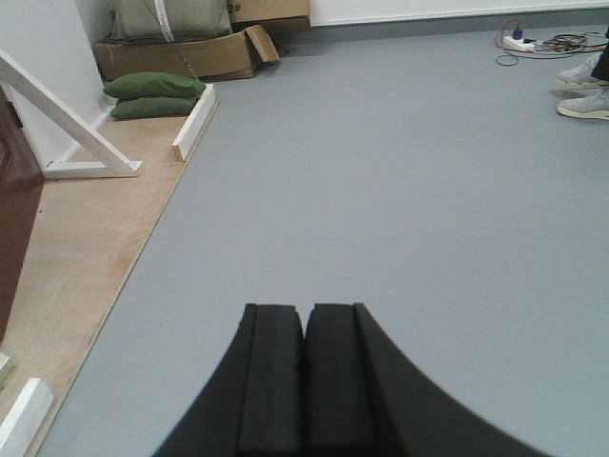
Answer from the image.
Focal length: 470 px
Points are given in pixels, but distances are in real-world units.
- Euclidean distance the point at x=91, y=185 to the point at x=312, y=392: 2.02 m
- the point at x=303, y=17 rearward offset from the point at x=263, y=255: 1.29 m
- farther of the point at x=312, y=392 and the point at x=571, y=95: the point at x=571, y=95
